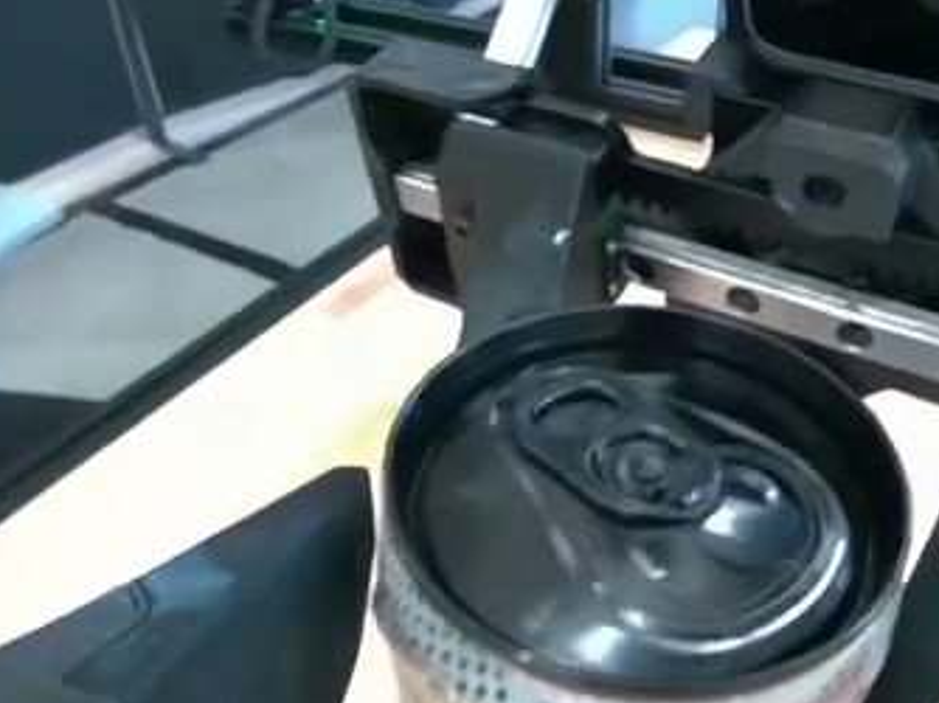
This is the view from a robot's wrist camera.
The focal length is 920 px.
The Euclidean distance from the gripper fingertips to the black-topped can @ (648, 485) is 1.4 cm.
